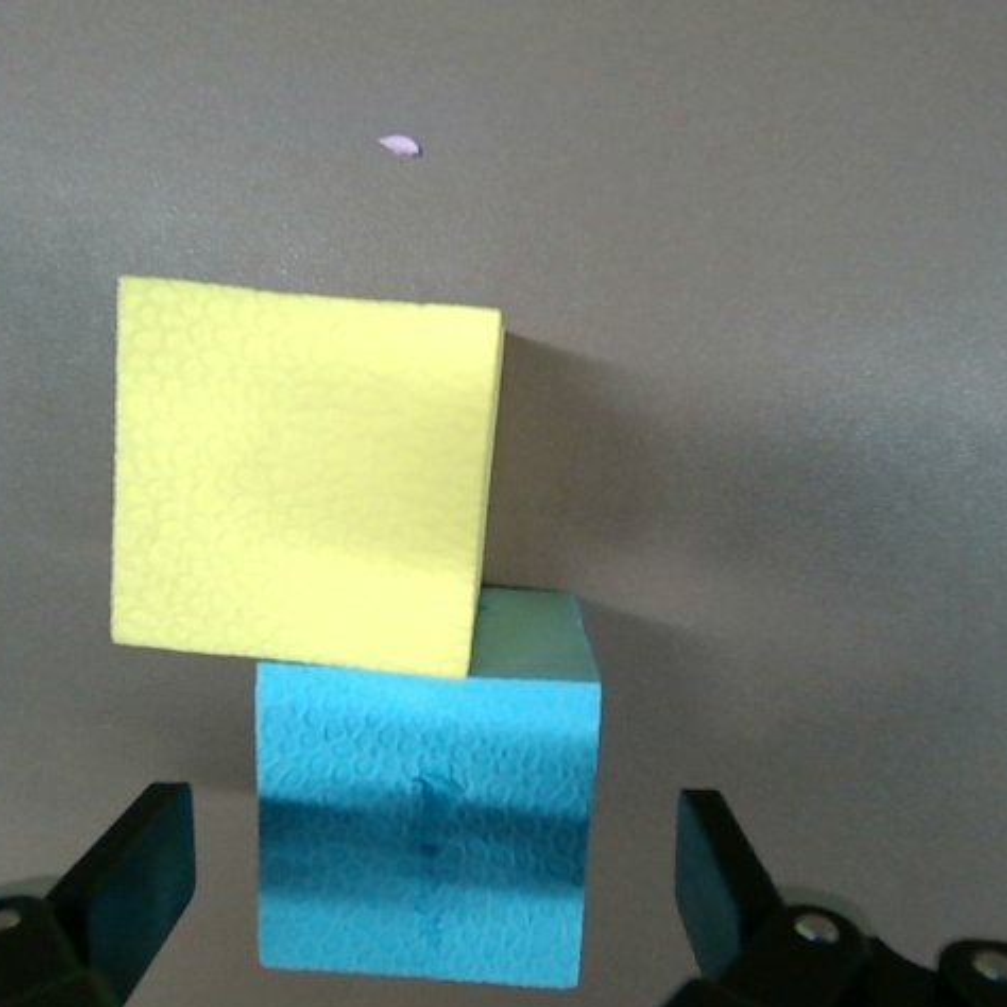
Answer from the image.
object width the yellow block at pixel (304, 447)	5.9 centimetres.
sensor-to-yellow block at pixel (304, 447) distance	13.0 centimetres.
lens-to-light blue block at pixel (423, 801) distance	14.5 centimetres.
